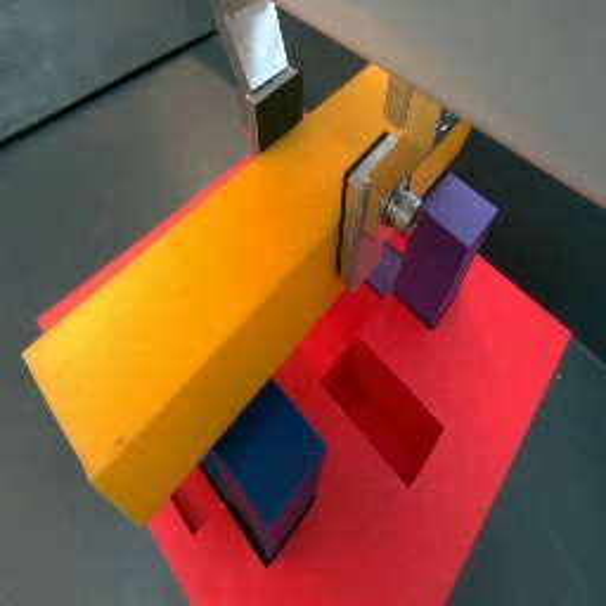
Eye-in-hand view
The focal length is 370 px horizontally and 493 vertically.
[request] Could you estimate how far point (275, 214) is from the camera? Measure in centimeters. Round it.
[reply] 12 cm.
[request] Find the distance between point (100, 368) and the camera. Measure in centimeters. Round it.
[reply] I'd say 9 cm.
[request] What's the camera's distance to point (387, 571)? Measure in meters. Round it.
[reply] 0.16 m or so.
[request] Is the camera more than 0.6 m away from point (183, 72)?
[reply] no
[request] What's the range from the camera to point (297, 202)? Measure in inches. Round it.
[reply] It's roughly 5 in from the lens.
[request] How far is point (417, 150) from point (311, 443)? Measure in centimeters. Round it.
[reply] Estimated: 8 cm.
